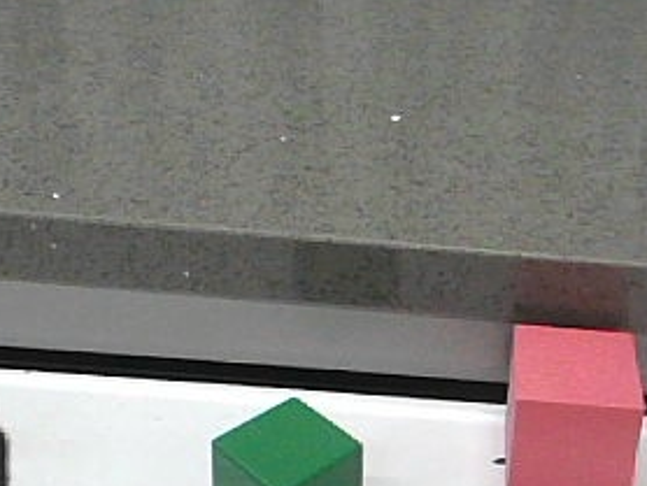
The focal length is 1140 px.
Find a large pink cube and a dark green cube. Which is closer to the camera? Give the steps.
Large pink cube: pixel (573, 375), depth ≈ 53.4 cm
Dark green cube: pixel (289, 468), depth ≈ 48.1 cm
Compare the depths: 48.1 < 53.4
Answer: dark green cube
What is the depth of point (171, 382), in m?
0.60
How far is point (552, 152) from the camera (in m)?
0.67
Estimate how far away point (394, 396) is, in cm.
60.8
